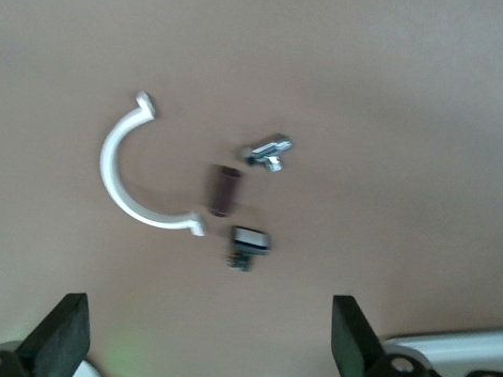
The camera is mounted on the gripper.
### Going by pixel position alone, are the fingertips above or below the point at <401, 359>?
above

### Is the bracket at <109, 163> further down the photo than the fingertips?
no

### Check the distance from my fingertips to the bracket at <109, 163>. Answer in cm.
39.2 centimetres

